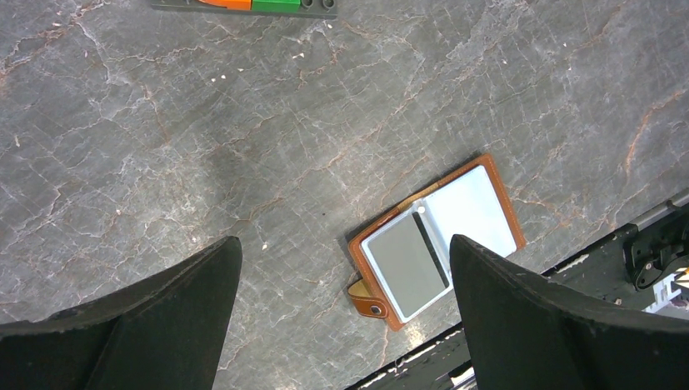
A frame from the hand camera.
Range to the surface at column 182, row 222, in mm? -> 270
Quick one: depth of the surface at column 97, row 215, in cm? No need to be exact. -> 25
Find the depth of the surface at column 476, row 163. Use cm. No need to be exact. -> 33
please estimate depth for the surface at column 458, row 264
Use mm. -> 135
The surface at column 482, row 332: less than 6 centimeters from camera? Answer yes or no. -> no
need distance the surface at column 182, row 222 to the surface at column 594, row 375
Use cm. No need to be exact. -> 27
